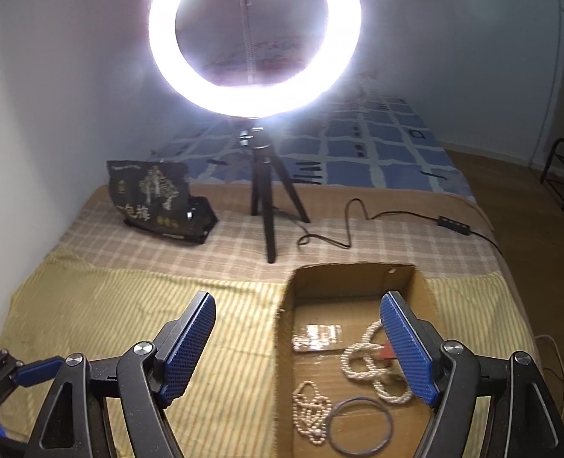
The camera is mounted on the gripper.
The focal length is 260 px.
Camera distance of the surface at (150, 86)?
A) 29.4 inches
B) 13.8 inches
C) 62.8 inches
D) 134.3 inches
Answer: A
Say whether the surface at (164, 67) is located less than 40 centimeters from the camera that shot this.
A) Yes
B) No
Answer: A
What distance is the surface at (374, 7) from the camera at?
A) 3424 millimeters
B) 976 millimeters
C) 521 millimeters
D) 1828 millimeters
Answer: B
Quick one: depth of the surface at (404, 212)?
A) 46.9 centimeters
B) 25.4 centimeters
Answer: A
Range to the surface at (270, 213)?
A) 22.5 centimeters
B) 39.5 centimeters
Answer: B
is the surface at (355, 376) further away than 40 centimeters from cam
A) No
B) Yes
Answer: A
